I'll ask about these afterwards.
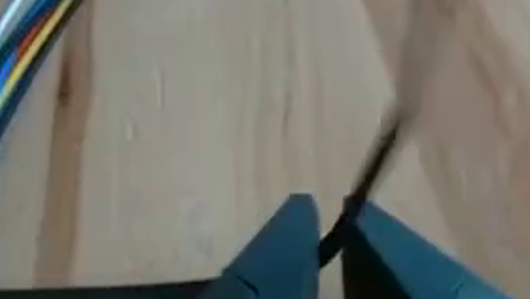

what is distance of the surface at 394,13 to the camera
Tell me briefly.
I'd say 16.1 centimetres.
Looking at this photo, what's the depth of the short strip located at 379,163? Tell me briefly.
About 13.5 centimetres.
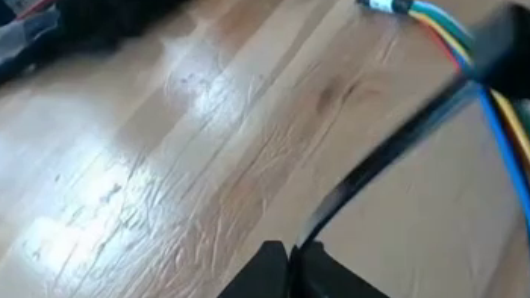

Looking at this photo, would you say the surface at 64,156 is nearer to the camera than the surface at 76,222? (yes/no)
No
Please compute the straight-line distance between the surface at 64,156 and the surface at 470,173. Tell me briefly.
It's about 22.7 centimetres.
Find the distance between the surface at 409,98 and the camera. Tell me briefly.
Maybe 20.8 centimetres.
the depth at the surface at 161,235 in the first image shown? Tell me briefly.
13.4 centimetres or so.
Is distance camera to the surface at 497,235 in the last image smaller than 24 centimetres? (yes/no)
Yes
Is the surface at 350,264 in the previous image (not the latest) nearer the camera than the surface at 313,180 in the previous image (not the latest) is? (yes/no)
Yes
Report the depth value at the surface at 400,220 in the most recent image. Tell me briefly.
The camera is 16.5 centimetres from the surface at 400,220 in the most recent image.
